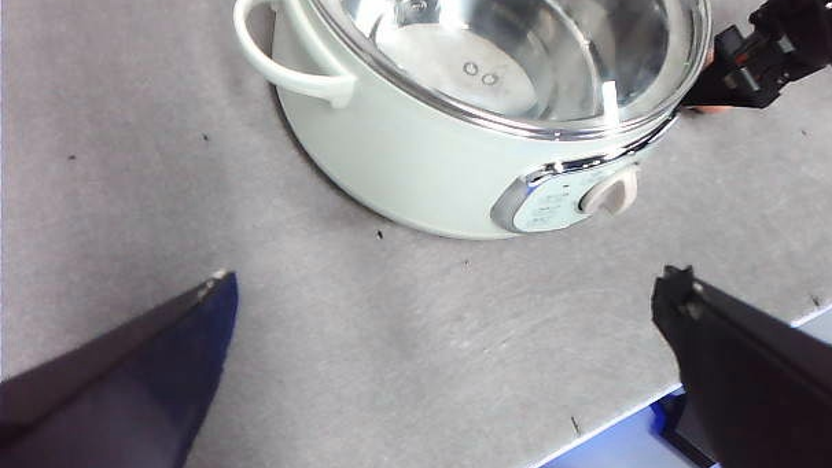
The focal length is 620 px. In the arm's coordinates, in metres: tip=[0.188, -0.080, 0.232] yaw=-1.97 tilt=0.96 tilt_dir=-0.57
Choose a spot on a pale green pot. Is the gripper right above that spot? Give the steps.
Pale green pot: pixel (400, 150)
Going straight down, the gripper lands at: (340, 457)
Offset right in the picture ≈ 0.007 m
Offset up in the picture ≈ 0.125 m
Picture right, in the arm's axes = (cos(yaw), sin(yaw)) = (cos(-1.97), sin(-1.97)) = (-0.389, -0.921)
Picture up, in the arm's axes = (-sin(yaw), cos(yaw)) = (0.921, -0.389)
Move = offset right × picture right + offset up × picture up = 0.007 × (-0.389, -0.921) + 0.125 × (0.921, -0.389) = (0.112, -0.055) m
Target = tip + move = (0.188, -0.080) + (0.112, -0.055) = (0.300, -0.135) m
Distance to move = √(0.112² + (-0.055)²) = 0.125 m
Lined up (within 0.02 m)? 0.125 ≥ 0.02, so no
